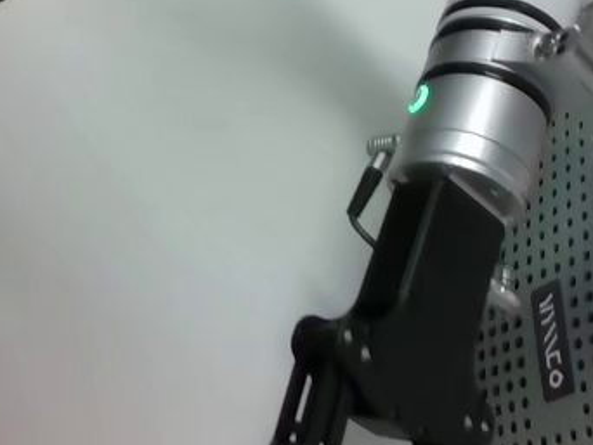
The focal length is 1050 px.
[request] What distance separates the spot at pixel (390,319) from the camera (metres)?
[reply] 0.383 m
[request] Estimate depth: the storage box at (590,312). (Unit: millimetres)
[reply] 488 mm
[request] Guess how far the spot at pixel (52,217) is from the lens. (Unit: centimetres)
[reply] 53.0 cm
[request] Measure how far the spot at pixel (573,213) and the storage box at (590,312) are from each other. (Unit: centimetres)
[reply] 5.2 cm
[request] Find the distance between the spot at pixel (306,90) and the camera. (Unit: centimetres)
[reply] 62.9 cm
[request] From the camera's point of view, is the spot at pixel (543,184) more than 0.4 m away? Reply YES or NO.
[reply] YES
